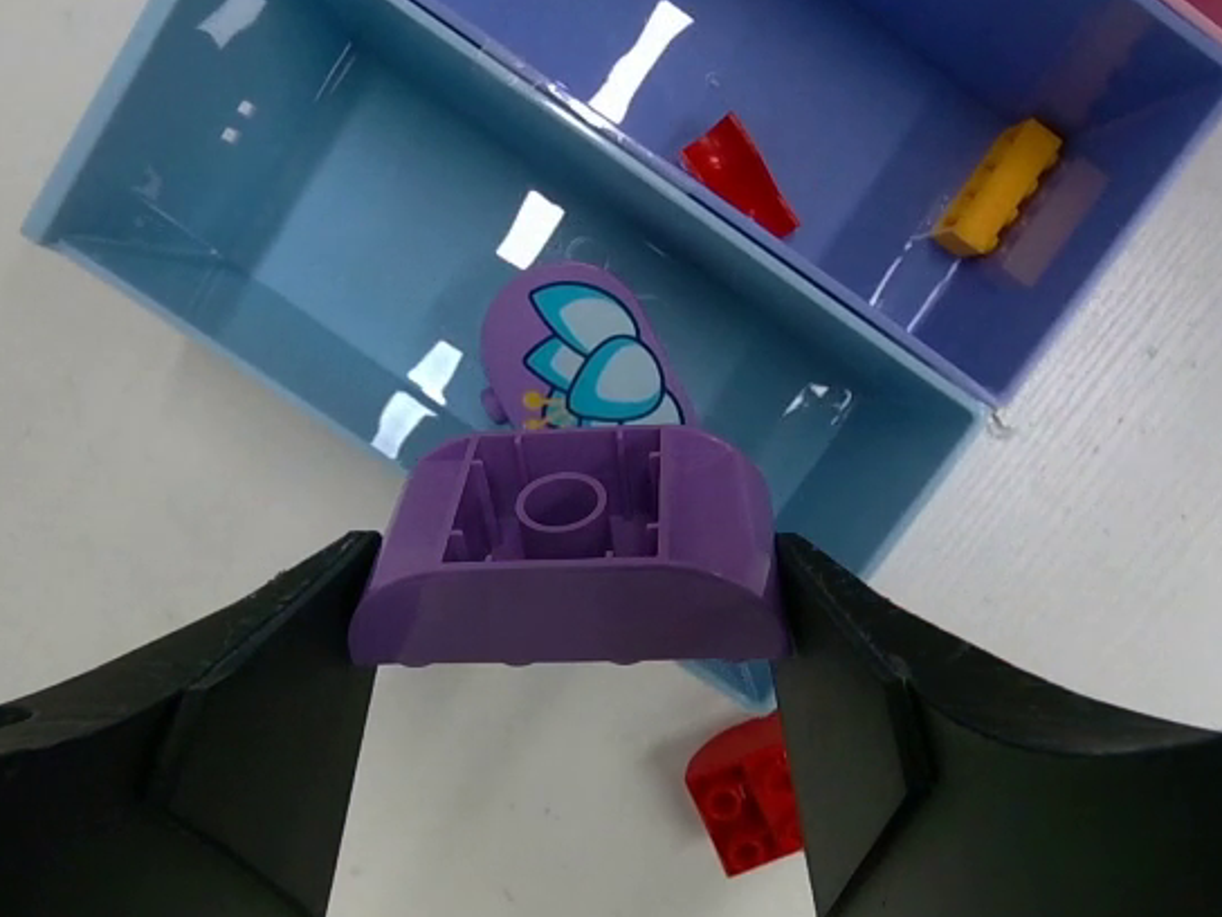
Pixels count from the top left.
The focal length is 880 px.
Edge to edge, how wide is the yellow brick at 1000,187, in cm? 1.6
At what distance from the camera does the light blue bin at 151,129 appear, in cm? 16.5
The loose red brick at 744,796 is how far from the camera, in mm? 232
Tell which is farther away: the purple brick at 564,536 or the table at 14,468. table
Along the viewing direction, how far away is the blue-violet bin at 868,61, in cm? 21.8
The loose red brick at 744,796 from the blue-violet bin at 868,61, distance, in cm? 19.1
